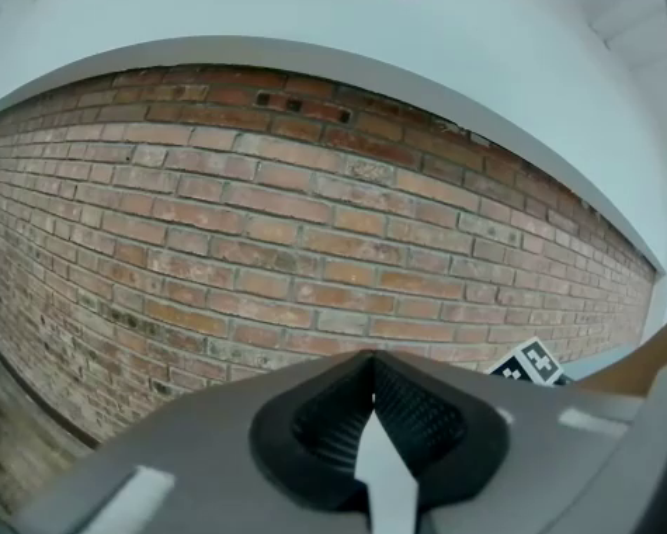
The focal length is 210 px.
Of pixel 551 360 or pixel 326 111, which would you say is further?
pixel 326 111

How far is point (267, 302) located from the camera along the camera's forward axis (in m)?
0.46

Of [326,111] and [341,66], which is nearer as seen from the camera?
[341,66]

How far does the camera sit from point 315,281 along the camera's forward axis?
1.499 feet

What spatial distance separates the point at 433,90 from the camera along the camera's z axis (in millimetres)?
300

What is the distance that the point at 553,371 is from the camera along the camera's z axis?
16.2 centimetres

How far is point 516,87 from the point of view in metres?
0.27

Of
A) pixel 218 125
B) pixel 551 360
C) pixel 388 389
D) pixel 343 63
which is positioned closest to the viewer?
pixel 388 389

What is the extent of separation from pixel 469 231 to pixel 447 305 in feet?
0.65

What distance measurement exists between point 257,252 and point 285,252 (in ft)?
0.20

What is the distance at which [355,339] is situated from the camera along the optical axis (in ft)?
1.56

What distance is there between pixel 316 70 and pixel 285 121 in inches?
4.95

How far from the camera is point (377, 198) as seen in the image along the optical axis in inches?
17.28

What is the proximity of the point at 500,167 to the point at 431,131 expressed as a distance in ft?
0.76

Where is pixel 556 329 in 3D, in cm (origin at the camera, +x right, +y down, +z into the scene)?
(81.0, 25.9, 51.4)

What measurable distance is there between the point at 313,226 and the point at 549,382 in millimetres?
464

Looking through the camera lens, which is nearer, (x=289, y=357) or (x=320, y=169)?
(x=320, y=169)

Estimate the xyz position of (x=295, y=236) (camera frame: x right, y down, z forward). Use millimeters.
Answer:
(-80, -62, 444)

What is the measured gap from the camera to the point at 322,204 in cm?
43.6

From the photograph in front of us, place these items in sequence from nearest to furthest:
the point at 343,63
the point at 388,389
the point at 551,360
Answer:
the point at 388,389 → the point at 551,360 → the point at 343,63

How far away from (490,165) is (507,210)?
0.447 feet

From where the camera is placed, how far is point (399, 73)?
0.29 m

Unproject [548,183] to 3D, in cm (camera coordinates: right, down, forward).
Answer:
(68.8, -26.8, 44.1)
